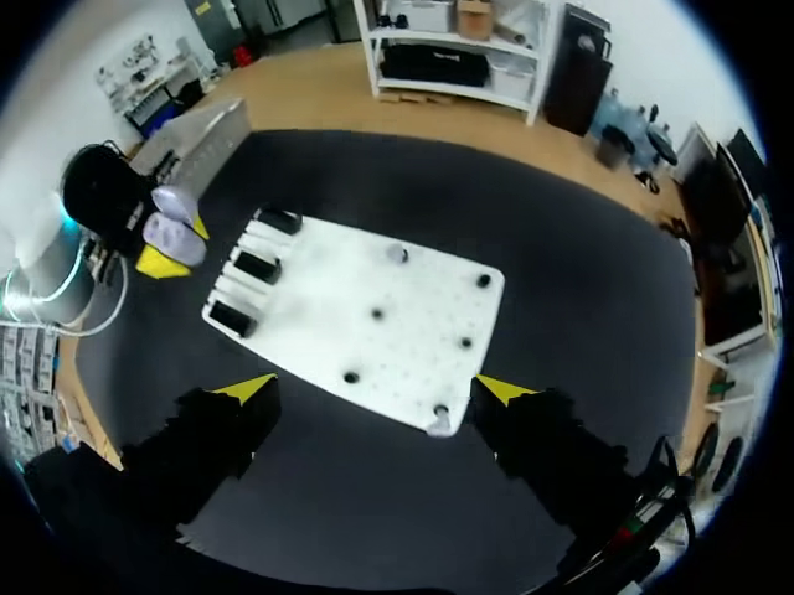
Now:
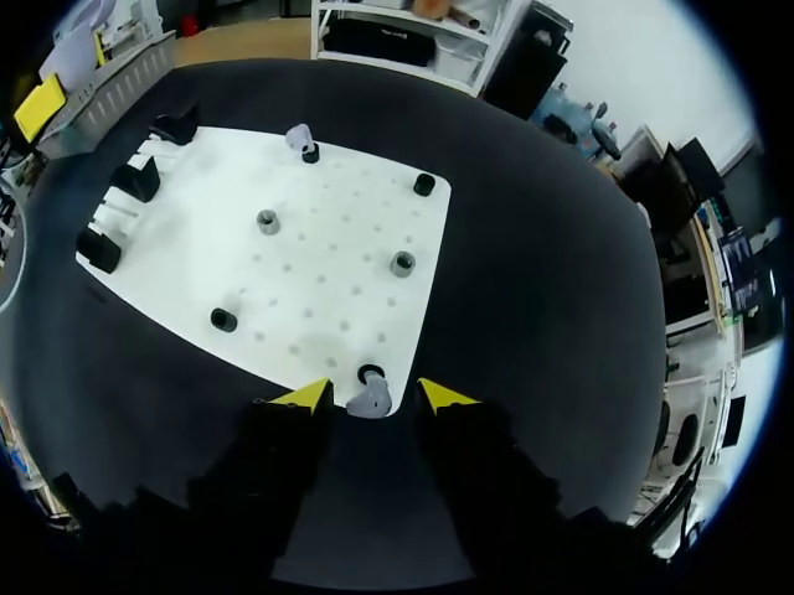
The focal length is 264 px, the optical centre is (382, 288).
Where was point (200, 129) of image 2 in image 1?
[304, 220]
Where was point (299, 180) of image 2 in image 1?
[395, 278]
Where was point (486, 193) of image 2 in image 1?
[531, 276]
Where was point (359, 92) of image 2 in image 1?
[430, 179]
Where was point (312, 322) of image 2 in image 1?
[407, 379]
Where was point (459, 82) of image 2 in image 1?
[517, 100]
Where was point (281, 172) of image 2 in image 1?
[380, 271]
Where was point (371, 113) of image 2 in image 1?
[442, 205]
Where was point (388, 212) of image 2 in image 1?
[458, 304]
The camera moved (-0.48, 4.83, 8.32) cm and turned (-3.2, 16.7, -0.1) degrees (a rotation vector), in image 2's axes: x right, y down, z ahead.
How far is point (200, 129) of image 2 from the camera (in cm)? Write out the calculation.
Match in image 1: (304, 220)
Lens distortion: too large to triangulate
Depth ≈ 16.1 cm
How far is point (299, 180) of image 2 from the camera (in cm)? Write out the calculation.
Match in image 1: (395, 278)
Lens distortion: too large to triangulate
Depth ≈ 15.7 cm
